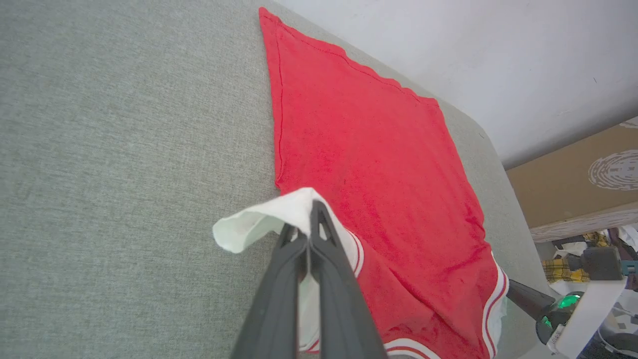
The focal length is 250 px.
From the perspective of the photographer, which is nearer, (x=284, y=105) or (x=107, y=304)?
(x=107, y=304)

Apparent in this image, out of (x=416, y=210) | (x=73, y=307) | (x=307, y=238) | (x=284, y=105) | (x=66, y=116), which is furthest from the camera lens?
(x=416, y=210)

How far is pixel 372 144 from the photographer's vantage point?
286 millimetres

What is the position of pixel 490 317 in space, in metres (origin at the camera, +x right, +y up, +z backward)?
(0.199, -0.168, -0.273)

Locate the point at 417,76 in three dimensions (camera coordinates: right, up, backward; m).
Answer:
(0.272, 0.258, -0.658)

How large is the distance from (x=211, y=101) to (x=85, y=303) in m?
0.159

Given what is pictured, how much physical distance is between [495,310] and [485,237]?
0.094 meters

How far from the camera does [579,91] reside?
67.6 cm

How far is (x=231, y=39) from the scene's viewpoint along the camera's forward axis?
0.257 metres

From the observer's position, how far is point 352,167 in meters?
0.255

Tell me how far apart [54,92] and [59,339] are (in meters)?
0.151

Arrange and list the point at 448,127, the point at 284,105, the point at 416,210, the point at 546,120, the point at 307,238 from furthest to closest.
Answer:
the point at 546,120
the point at 448,127
the point at 416,210
the point at 284,105
the point at 307,238

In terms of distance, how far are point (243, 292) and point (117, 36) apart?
226mm

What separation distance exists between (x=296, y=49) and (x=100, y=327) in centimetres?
30.7

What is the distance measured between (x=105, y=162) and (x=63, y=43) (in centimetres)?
10.3

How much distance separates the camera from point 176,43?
21.9 centimetres

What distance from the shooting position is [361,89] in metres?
0.329

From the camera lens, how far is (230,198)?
18.6cm

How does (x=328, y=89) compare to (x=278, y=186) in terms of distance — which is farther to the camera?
(x=328, y=89)

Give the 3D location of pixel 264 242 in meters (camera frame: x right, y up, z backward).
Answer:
(-0.040, -0.054, -0.188)

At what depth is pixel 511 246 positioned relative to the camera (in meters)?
0.369

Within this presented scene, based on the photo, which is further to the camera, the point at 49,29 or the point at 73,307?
the point at 49,29

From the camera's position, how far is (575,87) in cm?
66.4
